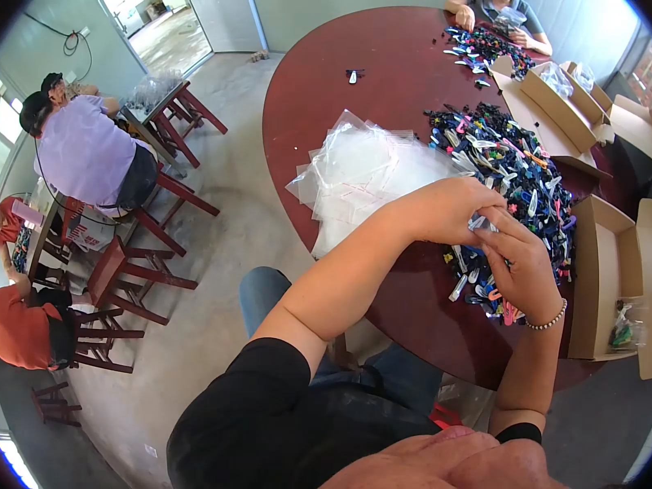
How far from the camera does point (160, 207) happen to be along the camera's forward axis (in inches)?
58.24

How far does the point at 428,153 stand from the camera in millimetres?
392

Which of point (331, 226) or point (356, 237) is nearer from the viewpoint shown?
point (356, 237)

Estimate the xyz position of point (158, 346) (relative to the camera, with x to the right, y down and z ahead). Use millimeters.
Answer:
(-973, 592, 1131)

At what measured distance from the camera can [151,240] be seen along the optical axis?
133.7 cm

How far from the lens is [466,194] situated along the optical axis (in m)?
0.240

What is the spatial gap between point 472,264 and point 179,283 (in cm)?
128.6

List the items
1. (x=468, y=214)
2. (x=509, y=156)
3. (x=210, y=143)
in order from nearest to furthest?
(x=468, y=214) → (x=509, y=156) → (x=210, y=143)

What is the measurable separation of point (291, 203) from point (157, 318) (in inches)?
50.96

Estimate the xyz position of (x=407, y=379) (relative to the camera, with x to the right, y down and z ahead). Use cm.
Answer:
(18.3, 30.5, 48.6)

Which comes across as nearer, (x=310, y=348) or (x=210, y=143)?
(x=310, y=348)

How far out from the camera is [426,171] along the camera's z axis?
38.3 cm

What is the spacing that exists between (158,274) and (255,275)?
737 millimetres

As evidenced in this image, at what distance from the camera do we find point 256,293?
60.6 centimetres

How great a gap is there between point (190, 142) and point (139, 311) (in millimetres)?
1276

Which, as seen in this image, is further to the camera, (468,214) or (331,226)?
(331,226)

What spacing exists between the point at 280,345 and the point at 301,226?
18.8cm

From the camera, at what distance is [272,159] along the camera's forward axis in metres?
0.440

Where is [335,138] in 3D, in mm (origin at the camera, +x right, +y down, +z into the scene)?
(16, -188, 418)

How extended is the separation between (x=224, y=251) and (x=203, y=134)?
1.032m

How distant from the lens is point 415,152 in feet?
1.304

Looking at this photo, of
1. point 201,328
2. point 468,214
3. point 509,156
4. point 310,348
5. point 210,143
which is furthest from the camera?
point 210,143

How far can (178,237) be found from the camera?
1368 millimetres
